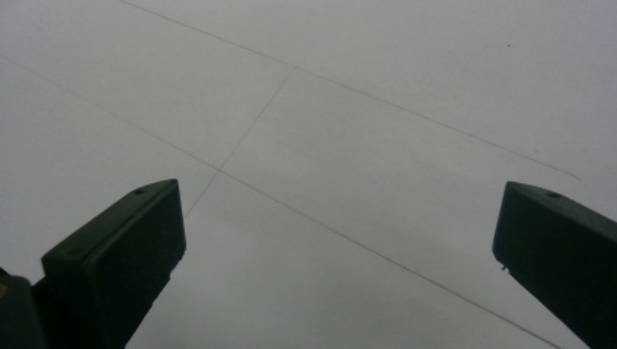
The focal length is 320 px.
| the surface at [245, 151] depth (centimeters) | 20.1 |
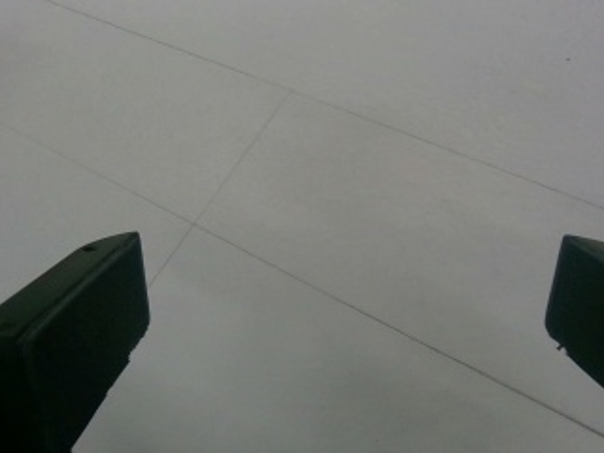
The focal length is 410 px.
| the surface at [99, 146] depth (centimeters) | 22.5 |
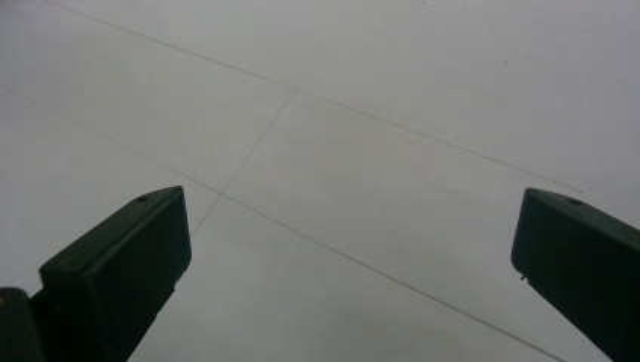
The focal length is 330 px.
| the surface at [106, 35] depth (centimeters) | 28.2 |
